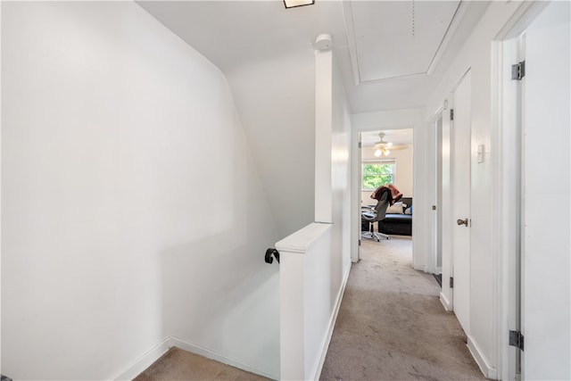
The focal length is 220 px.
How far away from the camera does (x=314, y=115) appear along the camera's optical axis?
7.39ft

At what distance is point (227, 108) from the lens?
229 centimetres

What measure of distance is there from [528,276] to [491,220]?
0.33m

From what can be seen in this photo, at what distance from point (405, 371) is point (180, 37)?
288 cm

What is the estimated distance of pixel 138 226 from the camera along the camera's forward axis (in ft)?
4.69

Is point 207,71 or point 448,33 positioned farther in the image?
point 207,71

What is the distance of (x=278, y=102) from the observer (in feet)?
7.40

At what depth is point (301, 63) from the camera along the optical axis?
1964mm

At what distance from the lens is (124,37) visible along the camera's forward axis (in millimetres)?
1359

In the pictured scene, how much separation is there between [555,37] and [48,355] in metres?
3.03

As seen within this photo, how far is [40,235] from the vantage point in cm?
102

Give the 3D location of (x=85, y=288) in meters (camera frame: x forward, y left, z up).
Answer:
(1.17, 1.06, -0.52)

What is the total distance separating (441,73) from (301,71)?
1435mm

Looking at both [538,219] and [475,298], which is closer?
[538,219]

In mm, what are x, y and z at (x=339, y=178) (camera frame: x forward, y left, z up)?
(2252, -548, 118)

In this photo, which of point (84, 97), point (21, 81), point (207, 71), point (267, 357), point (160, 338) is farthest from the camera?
point (267, 357)

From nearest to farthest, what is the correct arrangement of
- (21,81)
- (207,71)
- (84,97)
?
(21,81) → (84,97) → (207,71)

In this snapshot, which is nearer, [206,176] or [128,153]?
[128,153]

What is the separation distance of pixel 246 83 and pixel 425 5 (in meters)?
1.51

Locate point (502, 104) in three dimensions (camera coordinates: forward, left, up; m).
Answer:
(1.28, -1.26, 0.50)

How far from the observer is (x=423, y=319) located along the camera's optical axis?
2.02m

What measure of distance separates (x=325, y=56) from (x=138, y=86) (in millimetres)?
1398

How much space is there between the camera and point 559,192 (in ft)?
3.86
